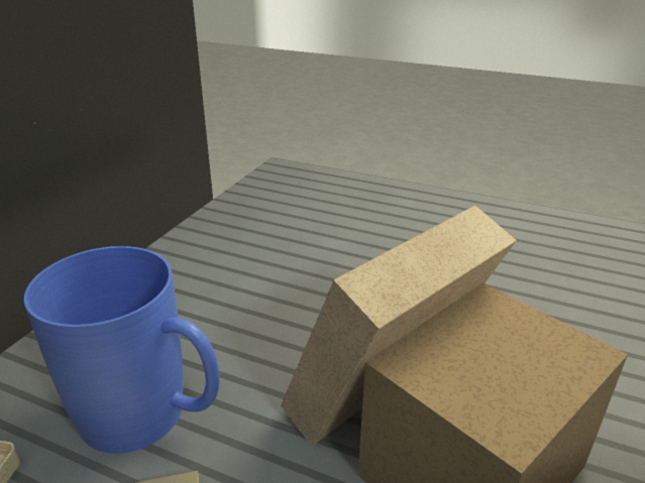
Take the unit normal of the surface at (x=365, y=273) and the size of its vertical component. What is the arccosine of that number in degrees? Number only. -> 21
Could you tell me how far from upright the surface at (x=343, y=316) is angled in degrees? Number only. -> 0
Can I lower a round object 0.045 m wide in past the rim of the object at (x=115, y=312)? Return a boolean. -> True
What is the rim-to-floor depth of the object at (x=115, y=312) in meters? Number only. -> 0.124
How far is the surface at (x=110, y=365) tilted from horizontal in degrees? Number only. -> 89
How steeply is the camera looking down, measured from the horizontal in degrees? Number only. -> 31
